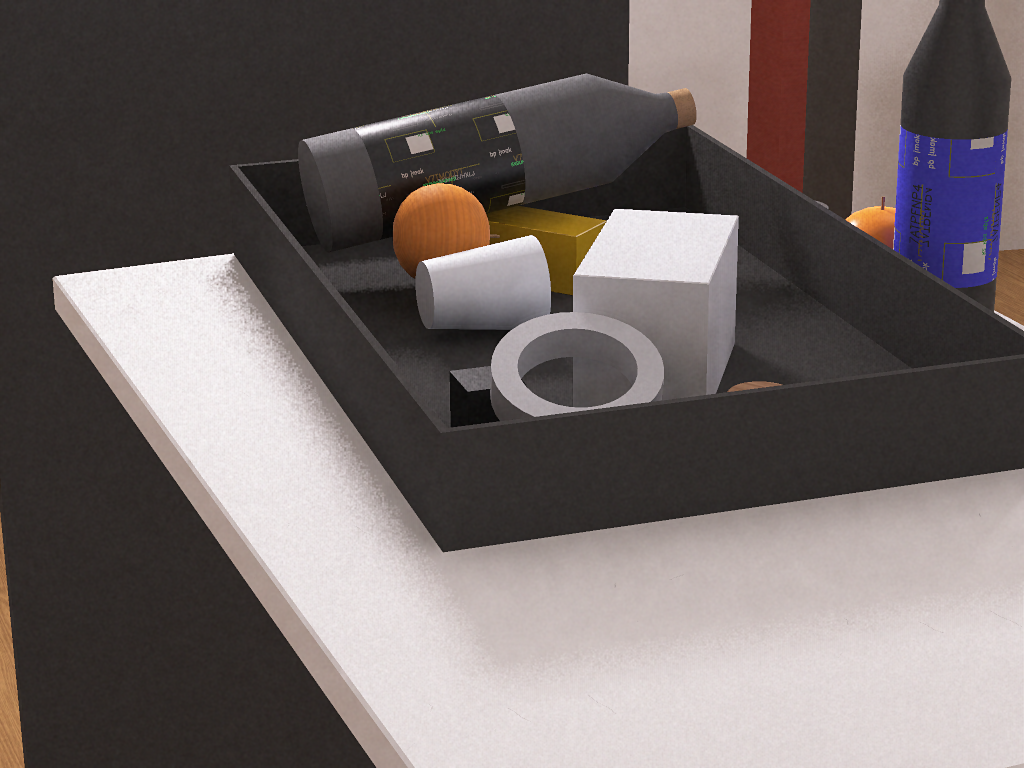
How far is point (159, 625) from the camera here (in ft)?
7.472

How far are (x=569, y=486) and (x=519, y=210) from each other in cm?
49.6

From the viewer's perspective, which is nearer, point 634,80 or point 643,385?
point 643,385

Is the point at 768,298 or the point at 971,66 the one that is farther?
the point at 768,298

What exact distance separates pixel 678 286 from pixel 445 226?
9.79 inches

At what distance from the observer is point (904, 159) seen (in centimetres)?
162.6

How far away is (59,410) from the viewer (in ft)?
7.087

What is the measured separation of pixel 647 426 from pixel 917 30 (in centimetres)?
308.7

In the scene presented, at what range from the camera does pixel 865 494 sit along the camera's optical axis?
139.0cm

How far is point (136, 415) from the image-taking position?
157.3cm

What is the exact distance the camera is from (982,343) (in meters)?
1.484

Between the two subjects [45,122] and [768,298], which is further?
[45,122]

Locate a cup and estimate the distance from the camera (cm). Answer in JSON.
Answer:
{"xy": [485, 287], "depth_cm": 161.5}

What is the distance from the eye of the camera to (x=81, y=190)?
209.7cm

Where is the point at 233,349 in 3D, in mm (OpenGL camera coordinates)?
(-201, 25, -1638)

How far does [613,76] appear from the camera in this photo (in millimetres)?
2271

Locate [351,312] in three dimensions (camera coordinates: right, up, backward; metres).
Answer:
(-0.105, 0.047, -1.484)

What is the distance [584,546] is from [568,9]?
3.335 feet
